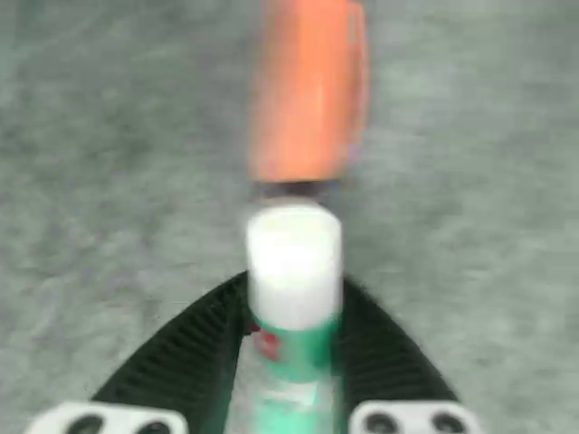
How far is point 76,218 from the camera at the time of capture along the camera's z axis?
0.12 meters

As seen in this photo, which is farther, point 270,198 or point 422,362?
point 270,198

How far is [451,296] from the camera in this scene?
0.424 feet

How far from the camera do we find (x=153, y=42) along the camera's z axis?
0.320 feet

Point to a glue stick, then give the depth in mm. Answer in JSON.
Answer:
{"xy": [291, 261], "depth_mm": 102}

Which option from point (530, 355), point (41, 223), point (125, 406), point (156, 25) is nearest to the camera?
point (125, 406)

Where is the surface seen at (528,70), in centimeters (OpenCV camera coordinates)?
(5.7, -3.6, 10.1)

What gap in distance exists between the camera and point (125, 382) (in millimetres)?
82

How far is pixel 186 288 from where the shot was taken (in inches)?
4.99

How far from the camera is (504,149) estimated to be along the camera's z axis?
0.11 metres

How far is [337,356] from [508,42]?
8.5 cm

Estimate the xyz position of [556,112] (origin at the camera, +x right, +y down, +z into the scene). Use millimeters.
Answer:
(67, -27, 106)

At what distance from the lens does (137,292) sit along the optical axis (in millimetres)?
127

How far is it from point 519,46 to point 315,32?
51mm

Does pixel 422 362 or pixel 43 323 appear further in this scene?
pixel 43 323

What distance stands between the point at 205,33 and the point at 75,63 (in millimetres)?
33

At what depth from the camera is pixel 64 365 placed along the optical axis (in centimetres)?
14.0

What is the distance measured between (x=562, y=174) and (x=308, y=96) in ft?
0.24
